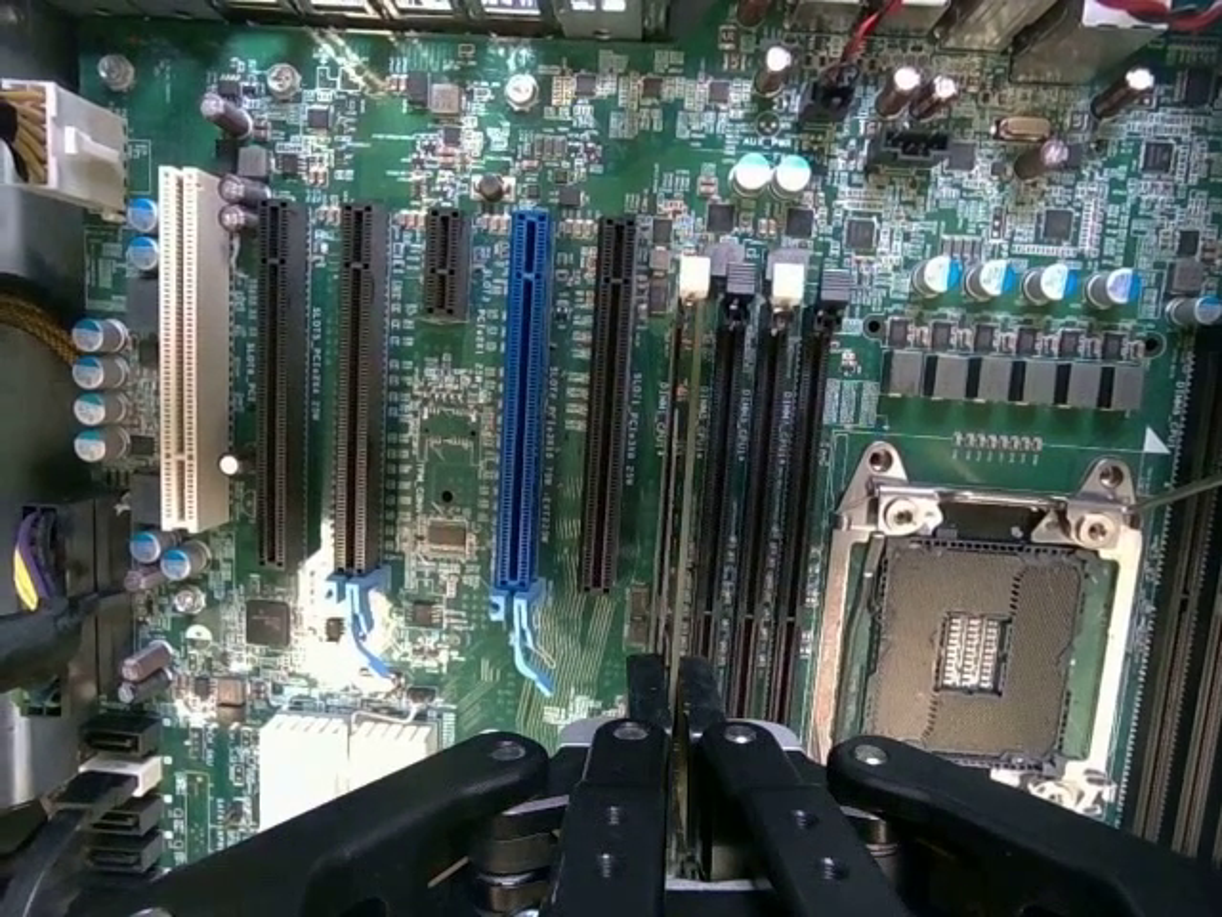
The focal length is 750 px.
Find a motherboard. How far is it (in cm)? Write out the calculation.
Location: (548, 358)
Edge pixels: (78, 443), (1185, 426)
Size in pixels = √((1185 - 78)² + (443 - 426)²) = 1107 px
Physical size ≈ 27.5 cm
Distance from the camera = focal length · physical size / size in pixels = 750 · 27.5 / 1107 = 18.6 cm
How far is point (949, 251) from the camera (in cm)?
18.0
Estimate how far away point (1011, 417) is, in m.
0.184
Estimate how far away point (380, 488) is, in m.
0.194
